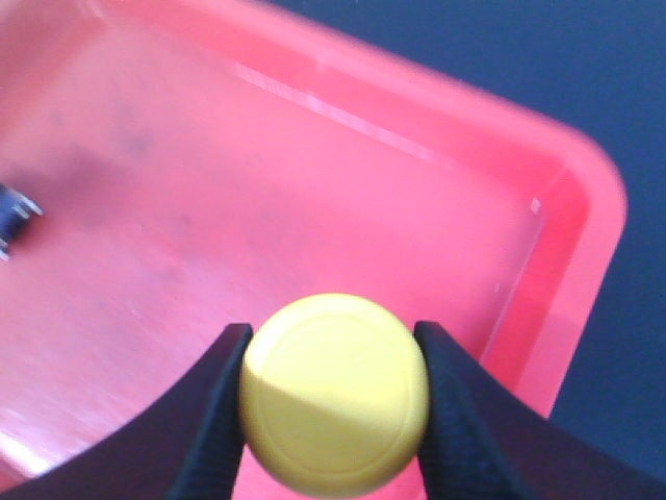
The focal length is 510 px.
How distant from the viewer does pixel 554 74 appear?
0.278 metres

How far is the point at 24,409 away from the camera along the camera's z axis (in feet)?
0.746

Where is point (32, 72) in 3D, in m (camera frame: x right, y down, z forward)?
(-0.164, -0.090, 0.287)

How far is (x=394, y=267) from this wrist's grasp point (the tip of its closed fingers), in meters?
0.127

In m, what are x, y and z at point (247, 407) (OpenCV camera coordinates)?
(-0.015, 0.032, 0.095)

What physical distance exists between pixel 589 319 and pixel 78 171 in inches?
10.11

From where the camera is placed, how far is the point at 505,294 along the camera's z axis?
0.776 ft

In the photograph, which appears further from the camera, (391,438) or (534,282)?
(534,282)

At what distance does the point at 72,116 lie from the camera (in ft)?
0.916

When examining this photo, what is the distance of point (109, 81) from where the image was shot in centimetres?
28.6

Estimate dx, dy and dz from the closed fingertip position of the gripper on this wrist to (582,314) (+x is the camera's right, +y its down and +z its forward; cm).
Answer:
(9.8, 0.1, 8.1)

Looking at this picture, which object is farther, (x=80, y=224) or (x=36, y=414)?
(x=80, y=224)

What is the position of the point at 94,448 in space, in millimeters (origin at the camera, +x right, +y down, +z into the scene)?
(-32, 29, 71)

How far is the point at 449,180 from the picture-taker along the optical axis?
0.257 m

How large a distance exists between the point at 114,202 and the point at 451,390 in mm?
218

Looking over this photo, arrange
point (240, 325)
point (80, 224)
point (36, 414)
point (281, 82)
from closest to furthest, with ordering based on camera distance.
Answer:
point (240, 325) → point (36, 414) → point (80, 224) → point (281, 82)

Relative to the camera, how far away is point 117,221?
0.256 meters

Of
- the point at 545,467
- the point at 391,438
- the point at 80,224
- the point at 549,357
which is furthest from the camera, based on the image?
the point at 80,224

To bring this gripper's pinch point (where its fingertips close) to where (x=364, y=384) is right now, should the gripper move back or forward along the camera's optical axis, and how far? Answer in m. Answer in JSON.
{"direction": "back", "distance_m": 0.025}

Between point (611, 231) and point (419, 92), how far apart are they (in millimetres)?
102

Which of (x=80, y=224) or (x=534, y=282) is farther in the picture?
(x=80, y=224)

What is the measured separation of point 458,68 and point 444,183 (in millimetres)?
72

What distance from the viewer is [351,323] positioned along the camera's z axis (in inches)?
3.92

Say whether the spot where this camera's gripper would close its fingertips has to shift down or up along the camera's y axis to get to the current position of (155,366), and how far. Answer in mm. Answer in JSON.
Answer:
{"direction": "down", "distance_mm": 28}

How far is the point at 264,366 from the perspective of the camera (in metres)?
0.096

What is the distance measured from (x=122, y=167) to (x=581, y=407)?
0.796 ft

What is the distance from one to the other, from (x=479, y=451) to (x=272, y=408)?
38 millimetres
